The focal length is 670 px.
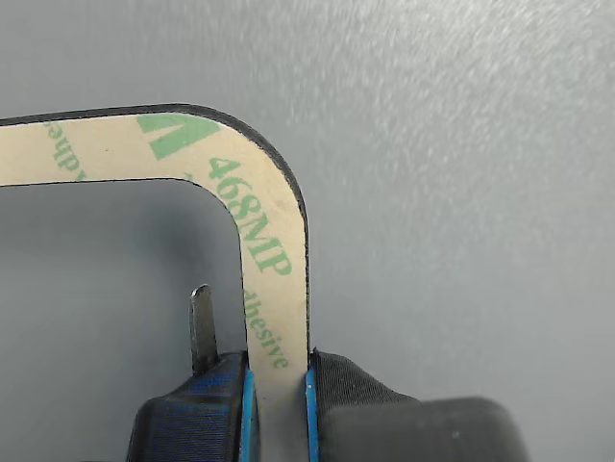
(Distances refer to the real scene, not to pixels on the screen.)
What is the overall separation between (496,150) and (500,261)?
0.034m

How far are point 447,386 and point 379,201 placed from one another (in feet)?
0.217

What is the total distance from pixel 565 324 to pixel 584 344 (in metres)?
0.012

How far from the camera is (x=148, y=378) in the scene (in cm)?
20.4

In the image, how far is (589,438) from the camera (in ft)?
0.700

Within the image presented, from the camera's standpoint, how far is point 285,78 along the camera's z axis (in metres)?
0.168

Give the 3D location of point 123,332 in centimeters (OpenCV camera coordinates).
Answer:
(-6.1, 2.7, 19.7)

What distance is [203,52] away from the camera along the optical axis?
165 mm

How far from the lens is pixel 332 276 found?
0.189 metres

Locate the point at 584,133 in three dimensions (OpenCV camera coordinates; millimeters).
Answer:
(77, -33, 175)

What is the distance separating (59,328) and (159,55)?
92 millimetres

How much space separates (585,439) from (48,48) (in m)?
0.220

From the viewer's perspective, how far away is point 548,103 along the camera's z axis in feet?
0.562

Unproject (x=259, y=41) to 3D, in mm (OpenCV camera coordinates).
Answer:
(-15, -53, 165)

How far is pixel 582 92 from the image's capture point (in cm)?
17.0

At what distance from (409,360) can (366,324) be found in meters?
0.019

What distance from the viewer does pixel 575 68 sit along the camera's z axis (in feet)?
0.550

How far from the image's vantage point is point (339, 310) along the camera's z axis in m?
0.193
